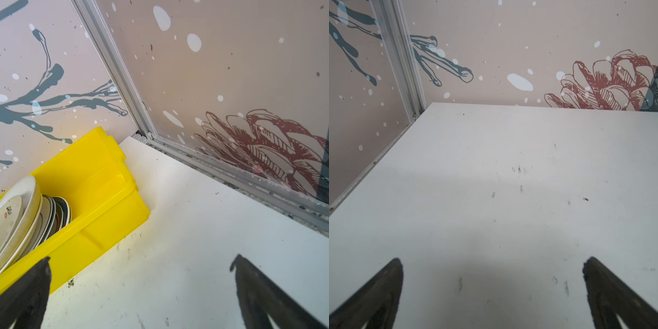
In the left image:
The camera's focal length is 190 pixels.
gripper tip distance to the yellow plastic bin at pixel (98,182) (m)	0.38
